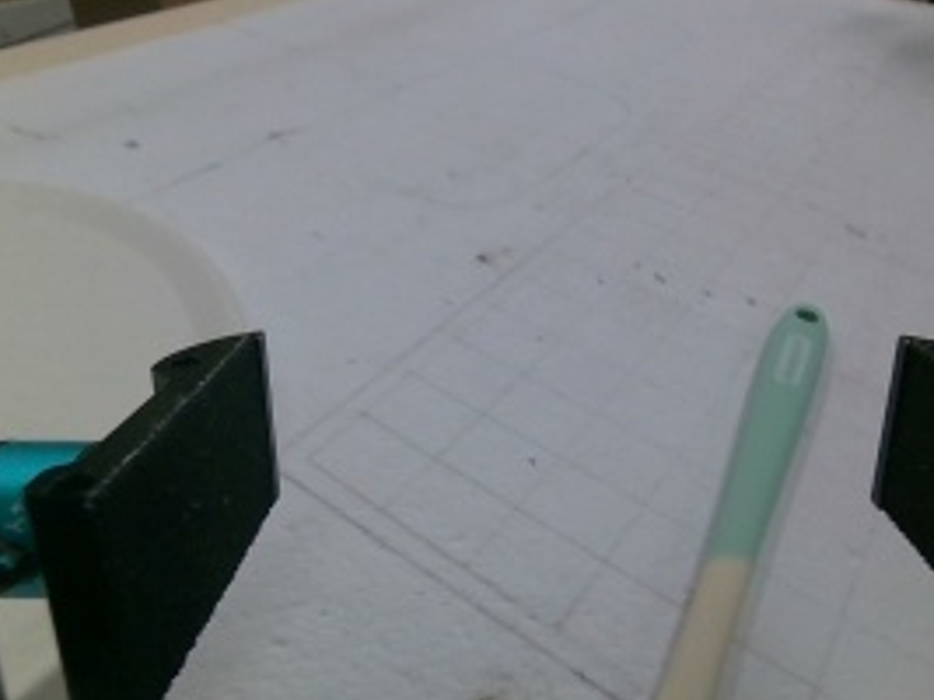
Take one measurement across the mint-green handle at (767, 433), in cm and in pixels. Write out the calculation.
Actual span ≈ 1.4 cm
Edge pixels: (741, 425), (794, 442)
Apparent span = √((794 − 741)² + (442 − 425)²) = 56 px
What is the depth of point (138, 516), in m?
0.069
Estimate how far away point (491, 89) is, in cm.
37.2
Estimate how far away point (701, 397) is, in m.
0.212
